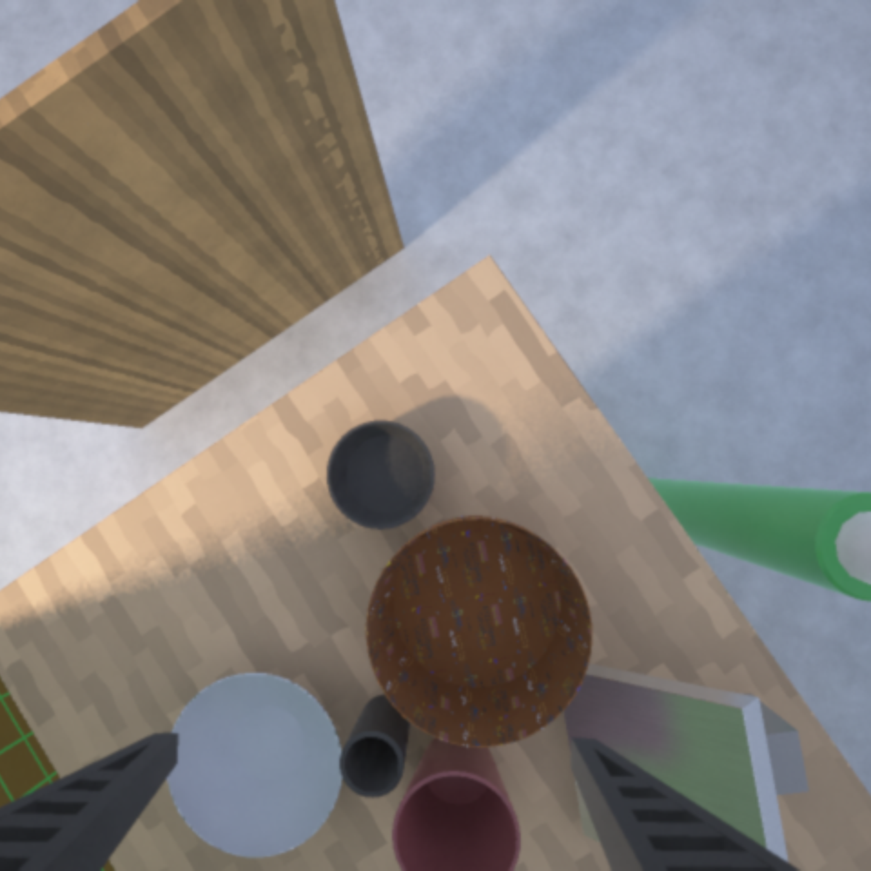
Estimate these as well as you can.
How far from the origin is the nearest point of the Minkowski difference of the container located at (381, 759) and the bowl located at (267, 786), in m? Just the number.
0.009

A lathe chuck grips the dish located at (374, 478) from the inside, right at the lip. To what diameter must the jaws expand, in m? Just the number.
0.086

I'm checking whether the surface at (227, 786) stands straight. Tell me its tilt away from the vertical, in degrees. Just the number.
54

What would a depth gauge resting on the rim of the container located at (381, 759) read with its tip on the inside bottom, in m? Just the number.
0.079

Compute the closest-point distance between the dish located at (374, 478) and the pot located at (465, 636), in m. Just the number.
0.014

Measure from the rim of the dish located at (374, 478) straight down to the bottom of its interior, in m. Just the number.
0.031

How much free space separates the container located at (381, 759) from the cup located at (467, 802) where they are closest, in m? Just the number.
0.007

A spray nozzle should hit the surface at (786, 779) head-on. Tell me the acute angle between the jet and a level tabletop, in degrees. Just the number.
90

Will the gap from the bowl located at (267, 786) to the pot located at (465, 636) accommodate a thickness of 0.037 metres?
Yep.

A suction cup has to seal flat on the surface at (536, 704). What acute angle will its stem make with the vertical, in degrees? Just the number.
86

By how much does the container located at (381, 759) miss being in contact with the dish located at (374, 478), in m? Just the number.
0.147

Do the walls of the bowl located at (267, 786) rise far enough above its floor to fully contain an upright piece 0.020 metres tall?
Yep.

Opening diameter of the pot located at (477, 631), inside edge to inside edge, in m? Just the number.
0.161

